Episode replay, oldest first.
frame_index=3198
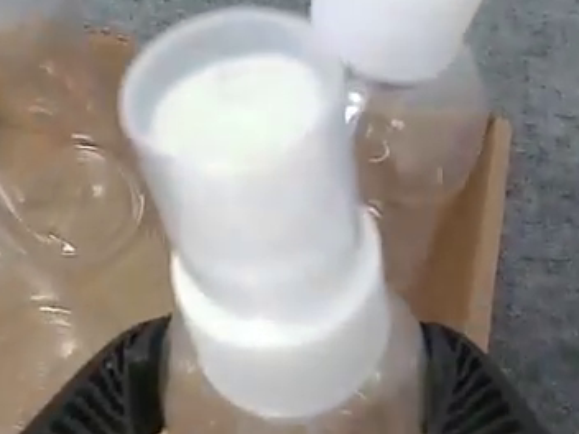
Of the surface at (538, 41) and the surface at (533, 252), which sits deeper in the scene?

The surface at (538, 41).

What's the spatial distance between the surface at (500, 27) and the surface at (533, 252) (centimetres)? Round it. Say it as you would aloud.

Ten centimetres.

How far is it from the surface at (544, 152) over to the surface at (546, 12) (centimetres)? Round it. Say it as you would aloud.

Seven centimetres.

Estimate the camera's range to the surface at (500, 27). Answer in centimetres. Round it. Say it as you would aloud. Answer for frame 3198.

Thirty-one centimetres.

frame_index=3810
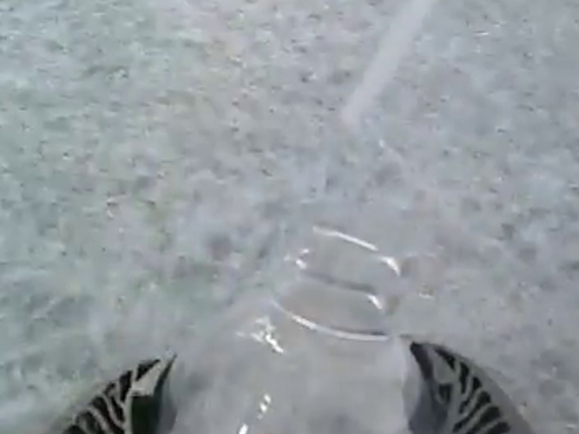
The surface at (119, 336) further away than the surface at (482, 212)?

No.

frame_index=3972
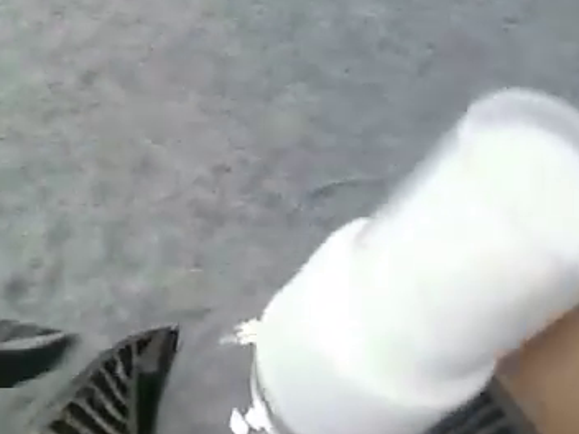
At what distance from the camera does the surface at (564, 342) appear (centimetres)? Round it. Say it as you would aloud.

Thirty-six centimetres.

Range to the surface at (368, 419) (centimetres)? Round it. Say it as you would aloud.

Ten centimetres.

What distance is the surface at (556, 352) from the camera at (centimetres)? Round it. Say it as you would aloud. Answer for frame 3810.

Twenty-seven centimetres.

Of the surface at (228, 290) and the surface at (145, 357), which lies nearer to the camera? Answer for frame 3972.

The surface at (145, 357).

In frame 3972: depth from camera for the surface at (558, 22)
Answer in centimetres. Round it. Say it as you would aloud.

Forty-eight centimetres.

